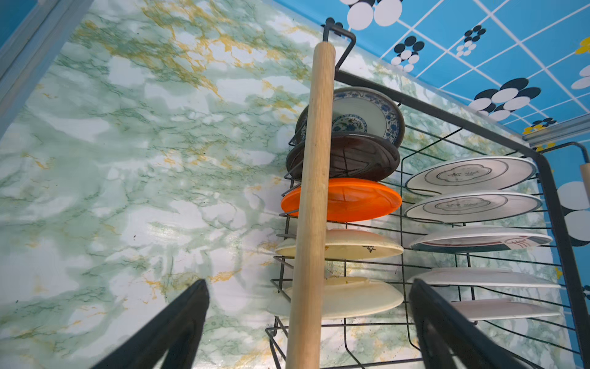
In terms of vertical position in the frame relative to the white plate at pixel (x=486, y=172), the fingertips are further down.
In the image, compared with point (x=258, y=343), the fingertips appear higher.
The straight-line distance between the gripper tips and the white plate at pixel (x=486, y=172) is 15in.
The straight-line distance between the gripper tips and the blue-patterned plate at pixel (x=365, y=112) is 9in.
